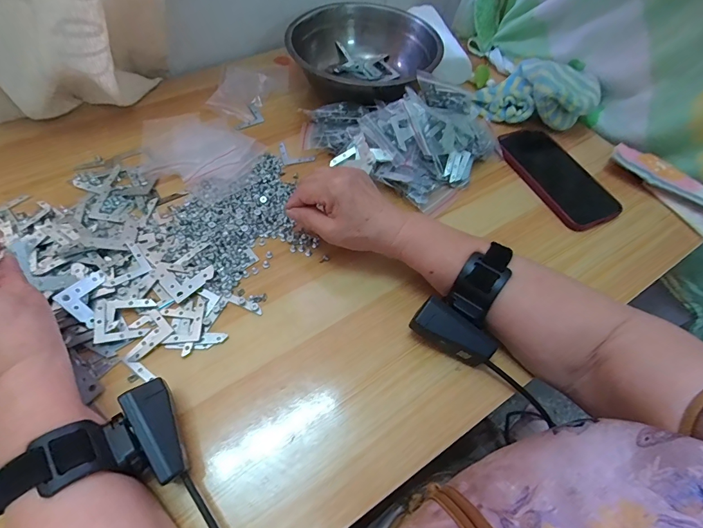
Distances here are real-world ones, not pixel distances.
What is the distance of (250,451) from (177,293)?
6.29 inches

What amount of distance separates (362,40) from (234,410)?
1.863ft

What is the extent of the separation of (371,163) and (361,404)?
26.5 cm

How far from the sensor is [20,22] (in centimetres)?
38.9

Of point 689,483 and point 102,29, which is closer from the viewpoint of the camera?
point 689,483

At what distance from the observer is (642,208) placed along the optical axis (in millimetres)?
434

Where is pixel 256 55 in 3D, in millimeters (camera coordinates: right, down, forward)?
(-154, -341, 601)

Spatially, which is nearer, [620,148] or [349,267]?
[349,267]

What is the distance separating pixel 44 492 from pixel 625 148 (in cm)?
65.3

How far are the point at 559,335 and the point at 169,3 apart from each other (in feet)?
2.06

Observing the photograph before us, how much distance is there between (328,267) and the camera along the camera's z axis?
382 millimetres

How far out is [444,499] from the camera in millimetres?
203

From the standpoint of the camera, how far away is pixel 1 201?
16.32 inches

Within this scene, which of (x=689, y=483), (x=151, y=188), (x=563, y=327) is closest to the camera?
(x=689, y=483)

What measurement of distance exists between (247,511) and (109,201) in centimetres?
34.9

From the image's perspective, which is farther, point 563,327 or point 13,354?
point 563,327

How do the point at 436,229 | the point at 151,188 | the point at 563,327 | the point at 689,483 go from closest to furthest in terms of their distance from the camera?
the point at 689,483 → the point at 563,327 → the point at 436,229 → the point at 151,188

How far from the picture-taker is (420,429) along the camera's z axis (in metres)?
0.30

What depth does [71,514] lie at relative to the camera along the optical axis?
207 millimetres

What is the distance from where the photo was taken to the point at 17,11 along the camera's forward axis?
1.254ft

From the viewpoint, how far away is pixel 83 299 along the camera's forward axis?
333mm

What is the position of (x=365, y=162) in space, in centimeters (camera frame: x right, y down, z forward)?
(1.6, -11.9, 43.3)

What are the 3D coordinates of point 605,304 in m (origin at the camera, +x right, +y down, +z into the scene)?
(0.205, 0.033, 0.297)
